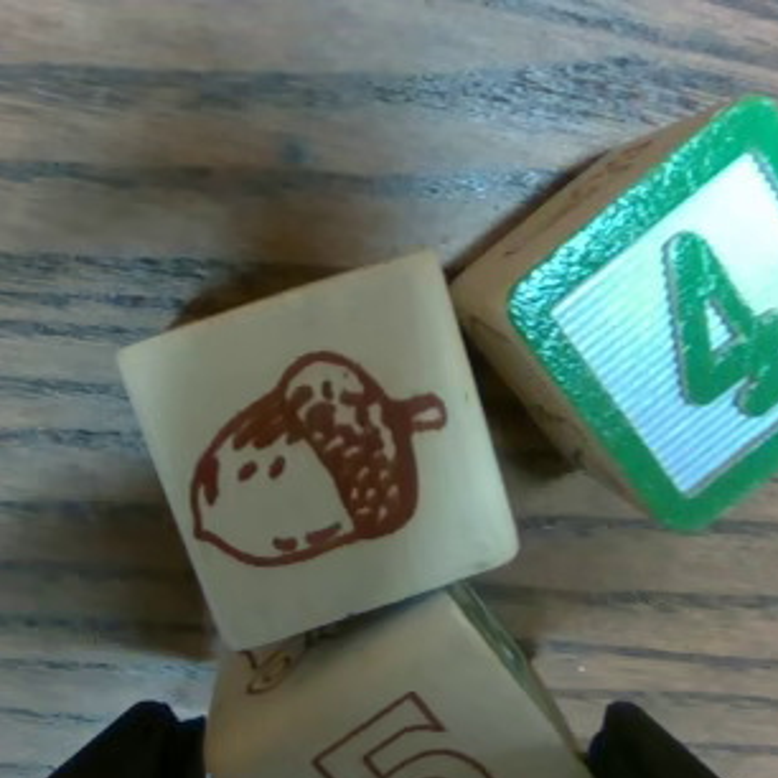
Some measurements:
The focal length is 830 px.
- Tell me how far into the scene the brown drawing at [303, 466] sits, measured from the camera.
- Around 7.4 cm.
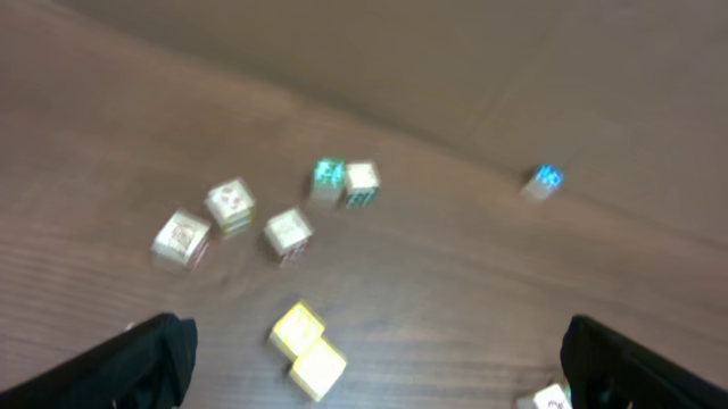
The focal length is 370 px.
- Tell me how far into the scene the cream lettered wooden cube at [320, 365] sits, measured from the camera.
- Around 27.1 cm.
